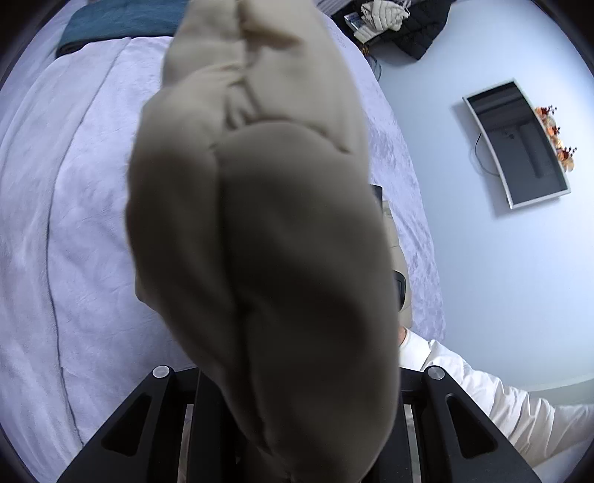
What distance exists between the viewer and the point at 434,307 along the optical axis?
2.020 ft

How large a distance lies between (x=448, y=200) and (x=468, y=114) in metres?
0.596

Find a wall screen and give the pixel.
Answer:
(520, 145)

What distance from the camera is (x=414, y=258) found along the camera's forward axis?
22.45 inches

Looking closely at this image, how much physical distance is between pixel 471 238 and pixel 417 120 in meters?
0.876

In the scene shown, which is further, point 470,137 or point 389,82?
point 389,82

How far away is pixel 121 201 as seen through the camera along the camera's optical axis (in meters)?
0.218

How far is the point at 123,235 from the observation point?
0.217m

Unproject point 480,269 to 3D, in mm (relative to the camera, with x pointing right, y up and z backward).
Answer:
(1015, -88, -985)

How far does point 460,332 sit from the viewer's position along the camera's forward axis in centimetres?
104.4

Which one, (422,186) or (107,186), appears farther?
(422,186)

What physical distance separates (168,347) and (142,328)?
39 millimetres

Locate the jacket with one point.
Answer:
[267,230]

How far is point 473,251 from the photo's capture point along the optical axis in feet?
3.351

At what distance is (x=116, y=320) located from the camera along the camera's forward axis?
19.6 cm

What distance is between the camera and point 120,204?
21.7 cm

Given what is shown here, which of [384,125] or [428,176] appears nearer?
[384,125]

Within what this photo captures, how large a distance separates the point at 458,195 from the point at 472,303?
25.18 inches

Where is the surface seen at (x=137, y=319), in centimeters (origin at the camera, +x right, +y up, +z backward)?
(-19.0, -7.7, -21.2)
